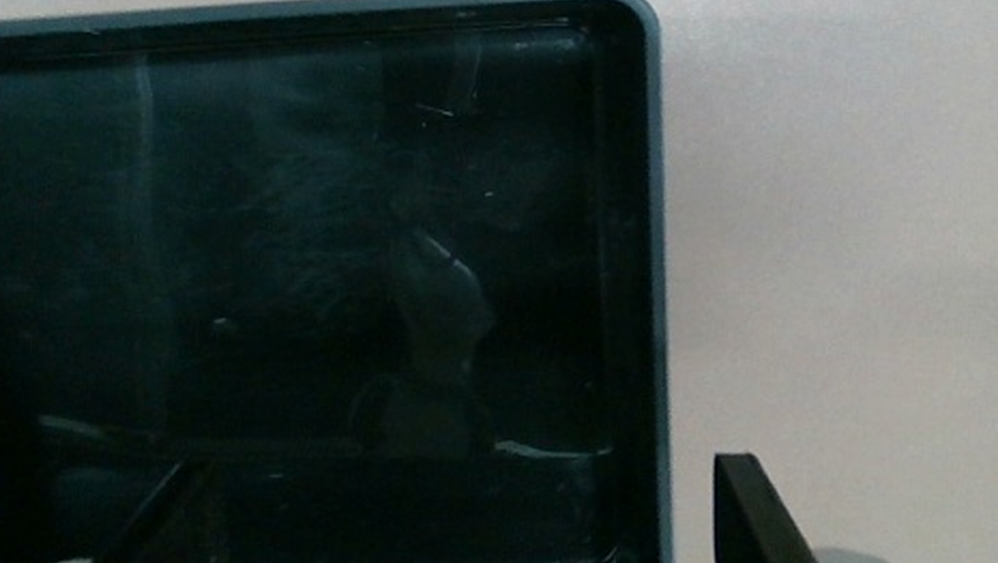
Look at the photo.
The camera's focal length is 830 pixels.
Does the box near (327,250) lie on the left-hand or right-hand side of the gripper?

left

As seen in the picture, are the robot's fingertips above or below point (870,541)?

above

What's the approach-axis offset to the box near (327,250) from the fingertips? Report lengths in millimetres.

161

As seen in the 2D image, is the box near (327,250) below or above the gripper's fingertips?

above

